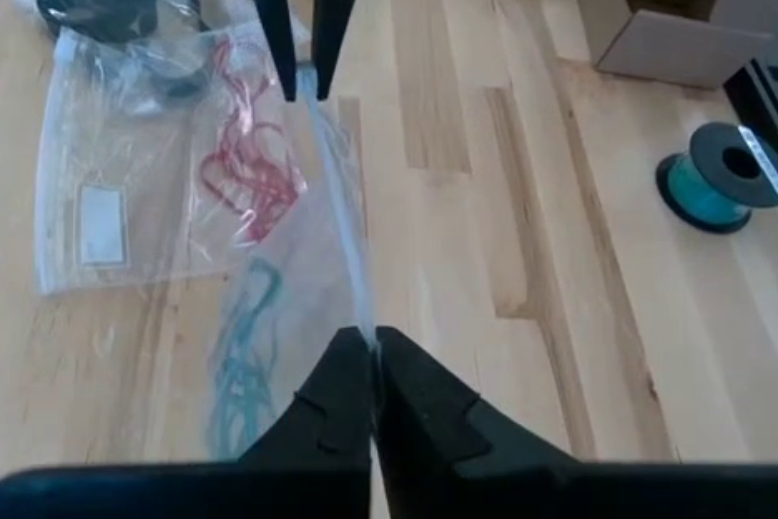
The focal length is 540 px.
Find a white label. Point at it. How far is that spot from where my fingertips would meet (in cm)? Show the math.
Where the fingertips would meet: pixel (375, 361), depth ≈ 10.9 cm
White label: pixel (100, 240), depth ≈ 29.1 cm
Forward = object depth - fingertip depth = 29.1 - 10.9 = 18.2 cm
Right of the fingertips ≈ -13.1 cm
Down from the fingertips ≈ -3.4 cm
Distance = √(forward² + right² + down²) = √(18.2² + (-13.1)² + (-3.4)²) = 22.7 cm
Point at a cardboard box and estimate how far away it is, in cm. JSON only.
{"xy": [680, 24], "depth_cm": 37.7}
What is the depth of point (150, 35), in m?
0.341
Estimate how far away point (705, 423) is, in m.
0.294
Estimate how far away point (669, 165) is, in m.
0.377
